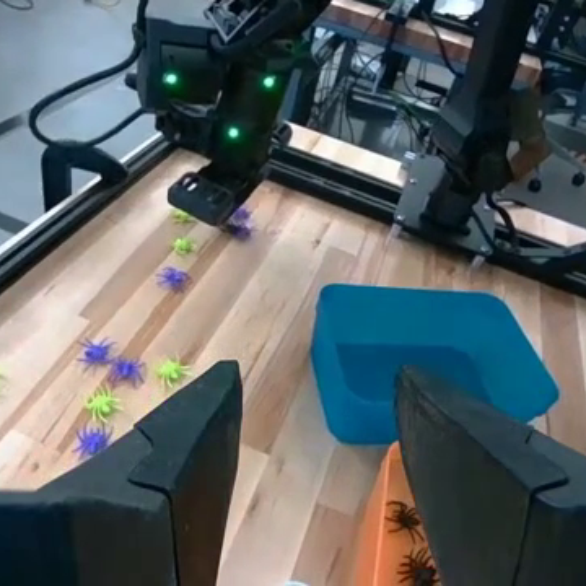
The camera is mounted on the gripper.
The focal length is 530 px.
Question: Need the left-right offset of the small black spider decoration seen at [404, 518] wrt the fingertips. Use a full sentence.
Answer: Measured sideways from the fingers, the position of the small black spider decoration seen at [404, 518] is 8.5 cm right.

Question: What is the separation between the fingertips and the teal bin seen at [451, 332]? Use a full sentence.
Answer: The straight-line distance between the gripper tips and the teal bin is 43.8 cm.

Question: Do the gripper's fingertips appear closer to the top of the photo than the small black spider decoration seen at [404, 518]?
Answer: Yes.

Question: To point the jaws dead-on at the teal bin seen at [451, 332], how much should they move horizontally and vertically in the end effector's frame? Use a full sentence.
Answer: The alignment correction needed for the teal bin seen at [451, 332] in gripper coordinates is 16.1 cm right and 15.3 cm down.

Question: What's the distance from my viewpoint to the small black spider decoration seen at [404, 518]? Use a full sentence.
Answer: The z-distance from the camera to the small black spider decoration seen at [404, 518] is 39.1 cm.

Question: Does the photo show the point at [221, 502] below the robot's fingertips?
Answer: Yes.

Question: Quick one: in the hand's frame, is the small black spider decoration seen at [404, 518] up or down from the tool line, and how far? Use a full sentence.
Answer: For the arm to point straight at the small black spider decoration seen at [404, 518], its up/down shift in the tool frame is 23.3 cm down.

